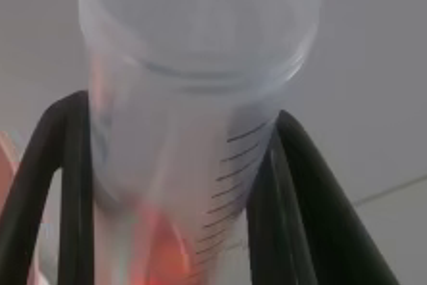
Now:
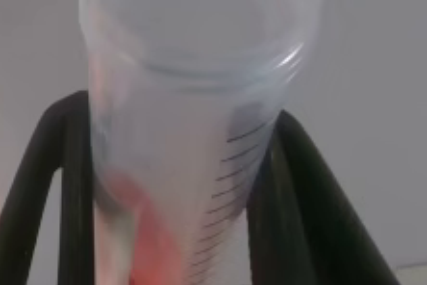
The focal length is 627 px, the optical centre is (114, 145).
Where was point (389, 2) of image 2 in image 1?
out of view
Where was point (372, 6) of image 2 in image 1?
out of view
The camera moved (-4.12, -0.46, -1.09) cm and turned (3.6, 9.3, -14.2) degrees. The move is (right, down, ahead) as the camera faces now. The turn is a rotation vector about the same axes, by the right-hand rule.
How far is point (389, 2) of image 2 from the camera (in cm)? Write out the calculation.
Match in image 1: out of view, so can't triangulate
Estimated depth ≈ 30.0 cm
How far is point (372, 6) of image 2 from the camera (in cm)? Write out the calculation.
Match in image 1: out of view, so can't triangulate
Estimated depth ≈ 30.2 cm
